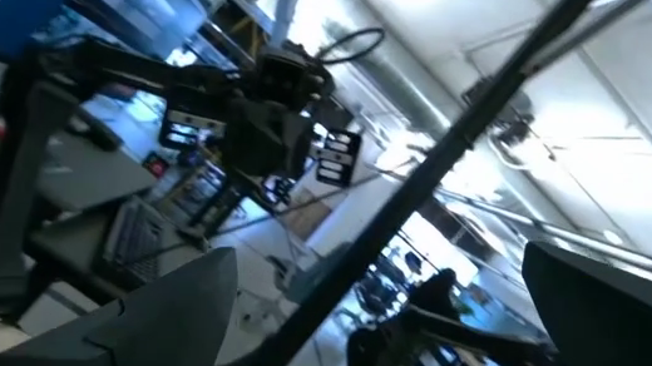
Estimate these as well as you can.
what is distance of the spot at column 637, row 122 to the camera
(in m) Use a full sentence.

From the lens, the spot at column 637, row 122 is about 2.76 meters away.

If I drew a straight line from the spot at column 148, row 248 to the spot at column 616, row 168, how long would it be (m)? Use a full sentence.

The segment joining the spot at column 148, row 248 and the spot at column 616, row 168 has a length of 3.73 meters.

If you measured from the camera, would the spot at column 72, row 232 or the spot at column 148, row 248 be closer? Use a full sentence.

Checking the spot at column 72, row 232 against the spot at column 148, row 248, the one with less depth is the spot at column 72, row 232.

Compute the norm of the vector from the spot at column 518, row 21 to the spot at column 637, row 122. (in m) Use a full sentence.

The Euclidean distance from the spot at column 518, row 21 to the spot at column 637, row 122 measures 1.10 meters.

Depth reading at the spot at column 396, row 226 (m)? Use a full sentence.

Relative to the camera, the spot at column 396, row 226 sits at a depth of 0.56 meters.

